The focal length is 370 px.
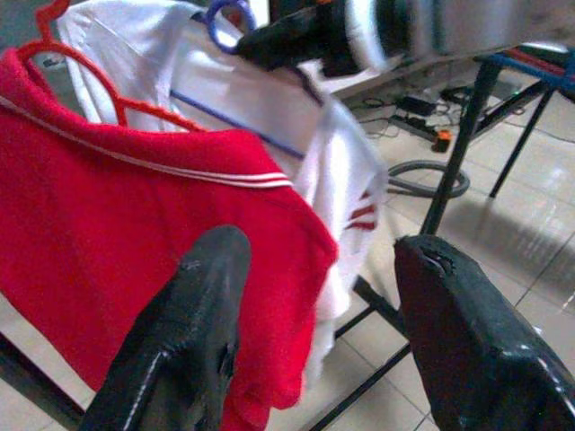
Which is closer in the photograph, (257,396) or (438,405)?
(438,405)

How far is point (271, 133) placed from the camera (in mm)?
321

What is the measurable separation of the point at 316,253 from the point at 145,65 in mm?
228

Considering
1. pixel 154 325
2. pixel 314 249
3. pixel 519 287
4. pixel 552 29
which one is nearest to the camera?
pixel 154 325

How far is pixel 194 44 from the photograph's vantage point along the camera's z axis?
0.314 meters

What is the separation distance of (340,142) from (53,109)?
0.199 metres

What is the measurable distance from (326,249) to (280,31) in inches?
6.35

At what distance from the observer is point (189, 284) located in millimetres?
70

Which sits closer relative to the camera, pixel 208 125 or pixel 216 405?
pixel 216 405

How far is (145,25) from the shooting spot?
32.0cm

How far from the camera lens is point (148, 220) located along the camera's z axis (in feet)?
0.918

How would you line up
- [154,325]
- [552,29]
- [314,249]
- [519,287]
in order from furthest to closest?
[519,287], [314,249], [552,29], [154,325]

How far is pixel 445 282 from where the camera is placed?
0.073m

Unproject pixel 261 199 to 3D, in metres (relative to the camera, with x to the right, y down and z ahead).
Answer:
(-0.021, -0.009, 0.251)

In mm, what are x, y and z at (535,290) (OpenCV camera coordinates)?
(718, 230, 1081)

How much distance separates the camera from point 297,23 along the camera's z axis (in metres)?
0.246

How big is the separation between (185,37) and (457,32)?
0.219 metres

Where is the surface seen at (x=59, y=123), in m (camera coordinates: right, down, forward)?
(-0.149, -0.057, 0.233)

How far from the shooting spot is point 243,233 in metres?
0.094

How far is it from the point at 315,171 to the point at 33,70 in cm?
20.2

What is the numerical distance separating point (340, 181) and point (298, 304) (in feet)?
0.358

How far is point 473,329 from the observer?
63 mm
